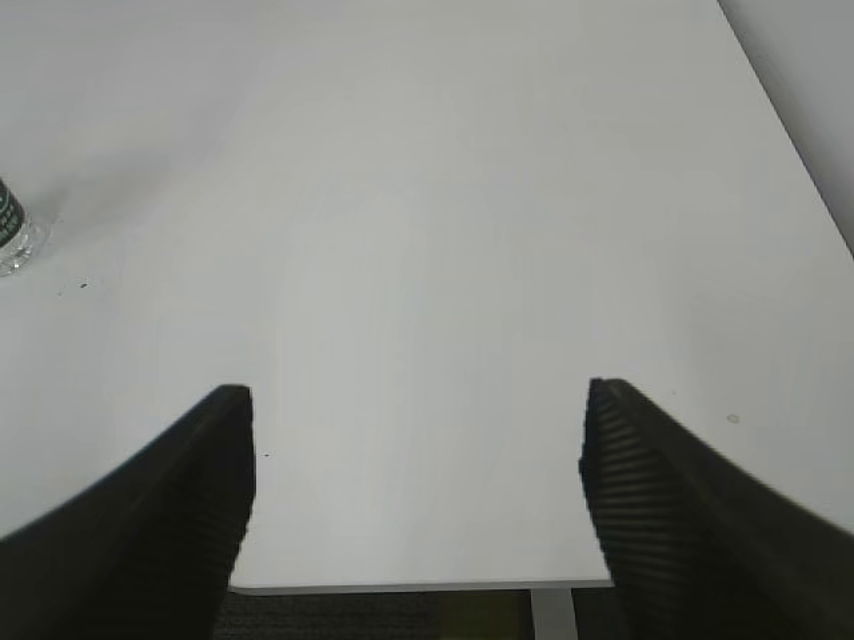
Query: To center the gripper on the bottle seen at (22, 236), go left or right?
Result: left
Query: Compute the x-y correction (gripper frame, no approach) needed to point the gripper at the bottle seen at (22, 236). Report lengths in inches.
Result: left 10.0 inches, down 2.7 inches
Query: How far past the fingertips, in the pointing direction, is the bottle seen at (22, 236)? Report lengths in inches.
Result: around 12.3 inches
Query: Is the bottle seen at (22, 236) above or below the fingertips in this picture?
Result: above
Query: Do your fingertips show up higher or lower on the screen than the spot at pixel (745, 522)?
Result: higher
